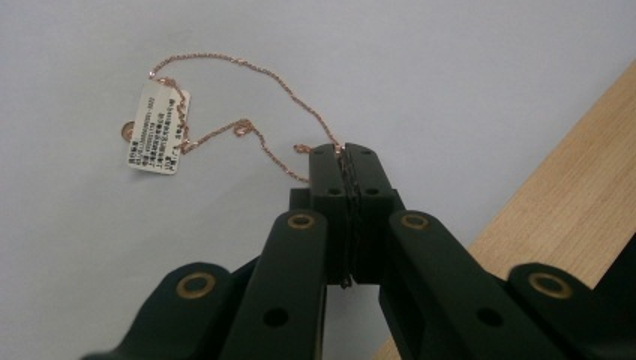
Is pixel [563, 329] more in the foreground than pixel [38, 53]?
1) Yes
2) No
1)
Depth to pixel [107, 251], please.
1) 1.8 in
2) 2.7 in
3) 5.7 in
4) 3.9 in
4)
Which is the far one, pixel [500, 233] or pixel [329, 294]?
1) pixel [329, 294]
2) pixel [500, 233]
2)
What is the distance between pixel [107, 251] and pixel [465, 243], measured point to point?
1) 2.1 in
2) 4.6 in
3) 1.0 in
2)
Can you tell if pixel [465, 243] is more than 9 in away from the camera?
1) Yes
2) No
2)
